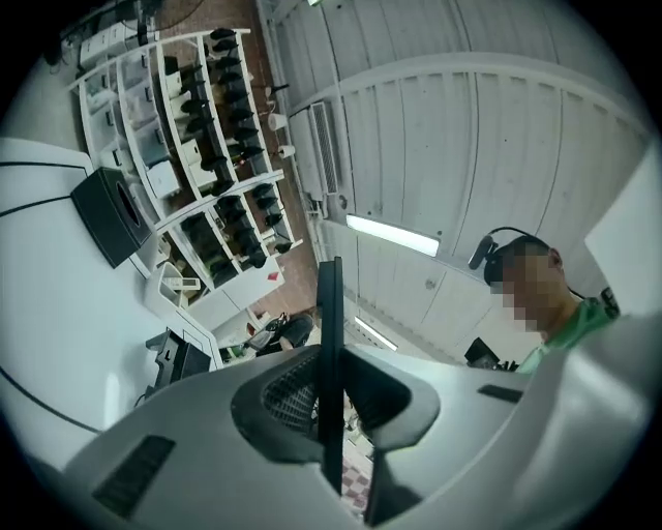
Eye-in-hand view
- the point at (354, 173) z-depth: 2.02m
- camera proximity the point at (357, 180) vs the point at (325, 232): The point at (357, 180)
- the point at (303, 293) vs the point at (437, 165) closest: The point at (437, 165)
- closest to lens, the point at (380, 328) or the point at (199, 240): The point at (199, 240)
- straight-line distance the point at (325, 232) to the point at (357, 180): 1.48m
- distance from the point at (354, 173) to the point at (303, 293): 2.85m
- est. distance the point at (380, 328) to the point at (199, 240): 3.77m
